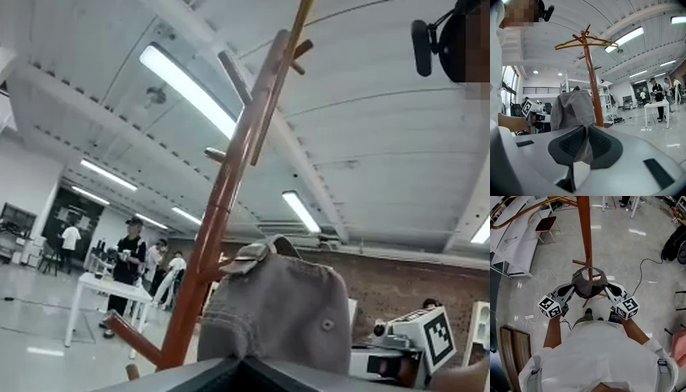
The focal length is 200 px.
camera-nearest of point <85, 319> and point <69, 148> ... point <85, 319>
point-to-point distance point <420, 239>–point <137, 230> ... 4.7 m
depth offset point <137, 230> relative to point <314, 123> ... 0.4 m
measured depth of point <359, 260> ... 3.5 m
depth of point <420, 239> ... 3.1 m
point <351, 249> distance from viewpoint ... 3.6 m
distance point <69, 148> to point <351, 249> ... 6.1 m
